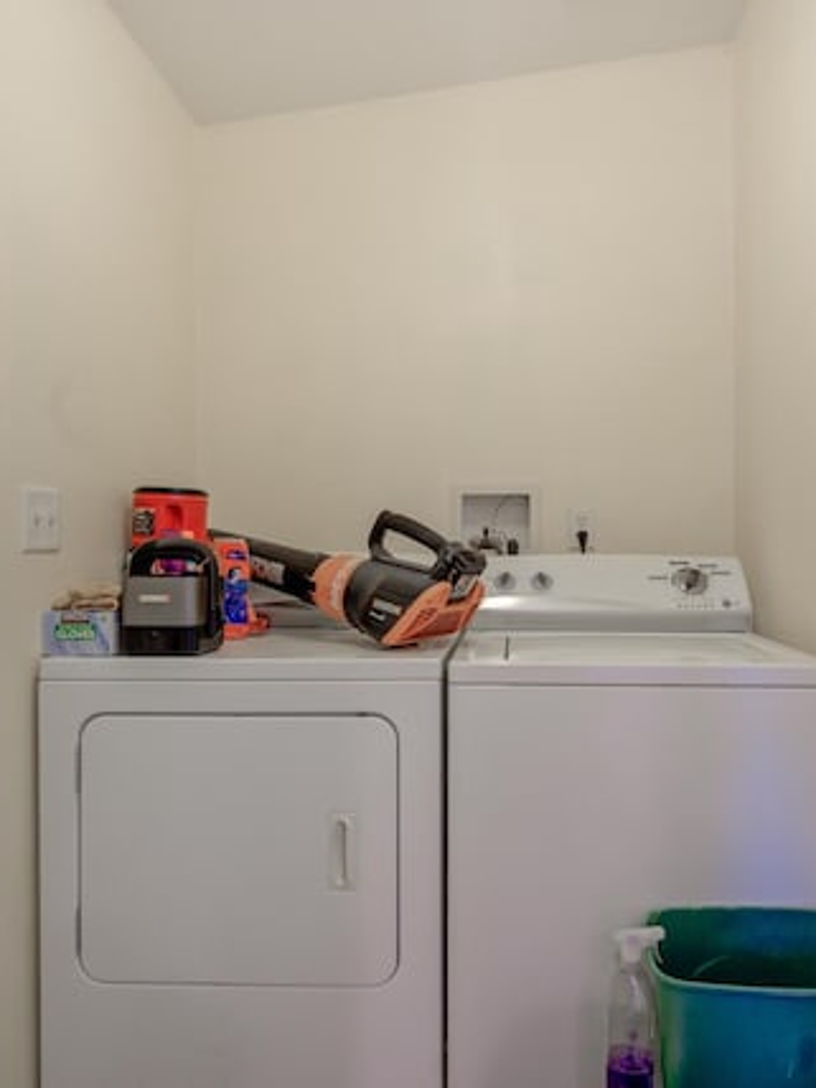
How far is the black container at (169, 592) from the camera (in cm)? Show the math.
Opposite edges: (170, 536), (170, 656)
True size: about 22.6 cm
Size in the image = 656 - 536 = 120 px
Focal length: about 740 px
Depth = focal length * true size / size in the image = 740 * 22.6 / 120 = 139.4 cm
